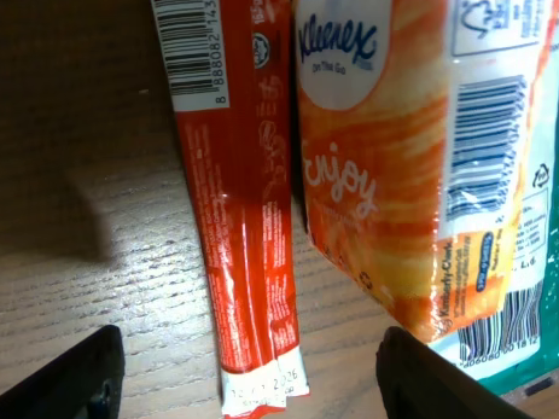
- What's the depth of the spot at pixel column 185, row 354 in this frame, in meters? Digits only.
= 0.129
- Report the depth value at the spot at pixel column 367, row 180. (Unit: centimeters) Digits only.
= 8.4
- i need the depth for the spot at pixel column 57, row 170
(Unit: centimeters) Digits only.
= 9.5
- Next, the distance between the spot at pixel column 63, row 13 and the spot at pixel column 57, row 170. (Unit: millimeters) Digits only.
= 37
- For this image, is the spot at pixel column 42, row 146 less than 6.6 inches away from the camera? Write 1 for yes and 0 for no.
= 1
